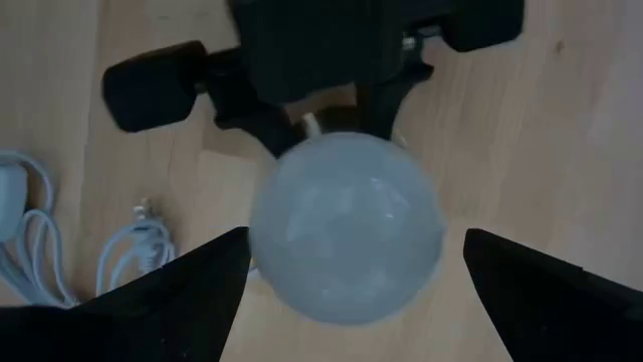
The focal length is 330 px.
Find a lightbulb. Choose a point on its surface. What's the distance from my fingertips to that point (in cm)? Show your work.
Where the fingertips would meet: at (355, 238), depth: about 10.9 cm
Lightbulb: at (347, 229), depth: about 9.3 cm
Ahead = object depth - fingertip depth = 9.3 - 10.9 = -1.6 cm
Right of the fingertips: about -0.4 cm
Down from the fingertips: about -0.5 cm
Total distance = sqrt(ahead^2 + right^2 + down^2) = sqrt((-1.6)^2 + (-0.4)^2 + (-0.5)^2) = 1.7 cm
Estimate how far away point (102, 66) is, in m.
0.232
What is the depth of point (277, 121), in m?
0.173
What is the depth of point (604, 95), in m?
0.218
